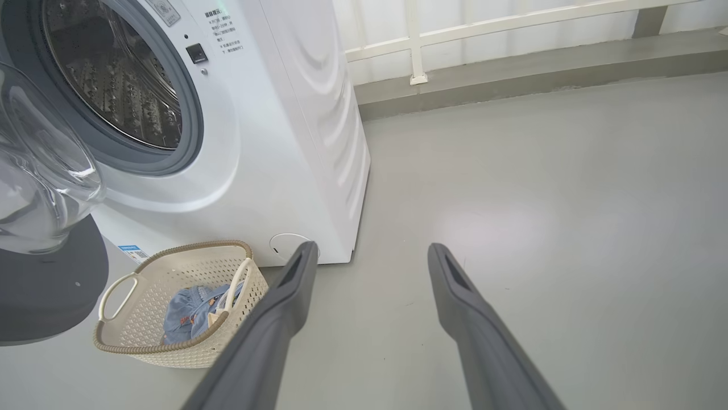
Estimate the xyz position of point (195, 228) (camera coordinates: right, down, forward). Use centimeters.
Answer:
(-34.8, 4.8, 57.8)

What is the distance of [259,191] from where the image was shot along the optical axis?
48.7 centimetres

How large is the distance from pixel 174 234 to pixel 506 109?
3.453 feet

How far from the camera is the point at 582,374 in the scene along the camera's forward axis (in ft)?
1.231

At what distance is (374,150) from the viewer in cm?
97.3

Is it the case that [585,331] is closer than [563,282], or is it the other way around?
[585,331]

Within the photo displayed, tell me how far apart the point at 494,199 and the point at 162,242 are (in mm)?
769

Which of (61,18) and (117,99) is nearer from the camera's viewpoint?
(61,18)

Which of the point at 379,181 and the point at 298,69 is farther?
the point at 379,181

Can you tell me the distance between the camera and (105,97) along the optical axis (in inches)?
21.49

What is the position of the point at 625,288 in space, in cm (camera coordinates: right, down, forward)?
(42.3, 13.5, 44.4)

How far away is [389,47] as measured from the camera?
1.066 meters

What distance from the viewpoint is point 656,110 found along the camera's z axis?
0.767m

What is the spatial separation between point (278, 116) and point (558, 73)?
1033 millimetres

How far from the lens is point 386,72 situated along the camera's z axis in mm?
1206

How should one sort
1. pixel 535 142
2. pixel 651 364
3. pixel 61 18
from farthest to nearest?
pixel 535 142 → pixel 61 18 → pixel 651 364

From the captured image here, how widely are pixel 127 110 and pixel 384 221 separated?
0.614 m

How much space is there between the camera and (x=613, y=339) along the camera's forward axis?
15.59 inches

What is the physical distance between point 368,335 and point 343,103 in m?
0.486

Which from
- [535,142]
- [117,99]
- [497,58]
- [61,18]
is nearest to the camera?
[61,18]

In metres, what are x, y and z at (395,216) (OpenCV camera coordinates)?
(0.078, 0.028, 0.704)

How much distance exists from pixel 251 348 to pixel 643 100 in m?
1.210

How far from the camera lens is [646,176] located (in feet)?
1.981
